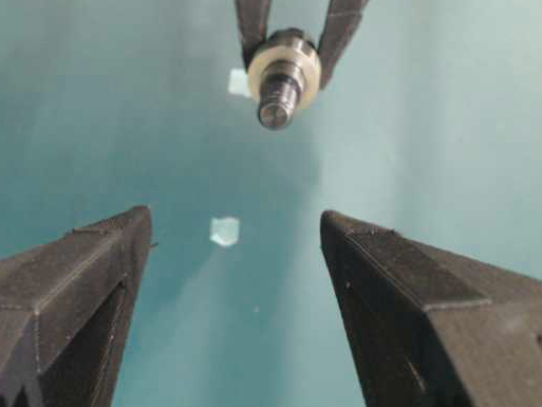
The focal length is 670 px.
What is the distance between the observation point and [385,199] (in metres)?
0.242

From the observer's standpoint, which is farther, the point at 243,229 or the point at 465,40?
the point at 465,40

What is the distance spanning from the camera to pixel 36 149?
8.74 inches

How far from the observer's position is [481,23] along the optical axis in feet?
0.962

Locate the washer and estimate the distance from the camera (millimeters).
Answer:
[303,55], 160 millimeters

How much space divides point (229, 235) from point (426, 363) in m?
0.147

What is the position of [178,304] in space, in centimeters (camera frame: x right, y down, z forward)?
(-2.9, 3.2, 20.9)

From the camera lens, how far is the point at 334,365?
8.36 inches

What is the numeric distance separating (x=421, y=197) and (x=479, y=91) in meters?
0.061

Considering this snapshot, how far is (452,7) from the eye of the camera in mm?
294

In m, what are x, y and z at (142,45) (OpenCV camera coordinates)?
(-0.048, -0.059, 0.250)

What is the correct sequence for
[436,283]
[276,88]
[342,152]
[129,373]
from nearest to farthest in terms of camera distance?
[436,283]
[276,88]
[129,373]
[342,152]

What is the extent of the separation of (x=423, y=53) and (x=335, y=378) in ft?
0.464

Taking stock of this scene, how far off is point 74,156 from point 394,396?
5.93 inches

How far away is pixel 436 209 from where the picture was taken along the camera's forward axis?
24.5 cm

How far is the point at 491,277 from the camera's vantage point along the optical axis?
9.1cm

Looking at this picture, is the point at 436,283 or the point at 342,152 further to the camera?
the point at 342,152

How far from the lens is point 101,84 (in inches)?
9.40
